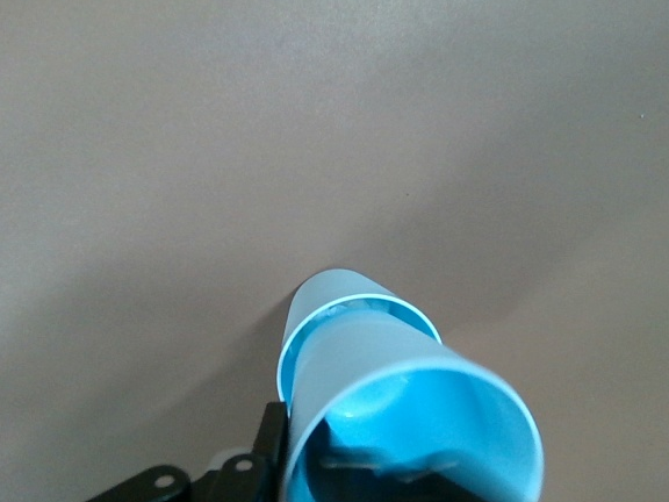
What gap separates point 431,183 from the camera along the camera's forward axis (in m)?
0.264

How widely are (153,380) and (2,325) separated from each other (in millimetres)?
87

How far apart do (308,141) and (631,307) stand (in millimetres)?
241

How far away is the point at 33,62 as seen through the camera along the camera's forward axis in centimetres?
22.0

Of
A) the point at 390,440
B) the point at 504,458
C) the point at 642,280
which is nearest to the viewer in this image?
the point at 504,458

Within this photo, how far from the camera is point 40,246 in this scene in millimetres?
238

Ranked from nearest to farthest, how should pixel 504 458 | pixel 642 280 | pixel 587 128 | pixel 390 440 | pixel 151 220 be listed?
pixel 504 458, pixel 390 440, pixel 151 220, pixel 587 128, pixel 642 280

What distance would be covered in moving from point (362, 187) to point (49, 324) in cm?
19.3

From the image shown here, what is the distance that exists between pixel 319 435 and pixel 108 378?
0.181 m

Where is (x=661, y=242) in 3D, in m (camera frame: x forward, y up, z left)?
(0.295, 0.006, -0.214)

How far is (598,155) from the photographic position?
10.86 inches

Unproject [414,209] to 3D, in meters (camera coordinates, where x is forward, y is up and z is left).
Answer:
(0.266, 0.024, -0.047)

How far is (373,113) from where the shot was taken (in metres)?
0.251

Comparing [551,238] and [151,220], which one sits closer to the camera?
[151,220]

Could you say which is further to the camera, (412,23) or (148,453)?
(148,453)

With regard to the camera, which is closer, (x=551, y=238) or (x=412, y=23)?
(x=412, y=23)

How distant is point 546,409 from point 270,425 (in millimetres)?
244

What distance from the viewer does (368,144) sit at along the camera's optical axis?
0.835ft

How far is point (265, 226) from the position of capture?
0.838ft

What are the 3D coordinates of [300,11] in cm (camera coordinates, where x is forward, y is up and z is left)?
(23.5, 12.5, 1.8)

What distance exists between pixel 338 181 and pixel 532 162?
0.387 ft

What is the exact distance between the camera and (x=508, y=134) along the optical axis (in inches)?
10.43

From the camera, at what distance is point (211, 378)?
26.8 cm
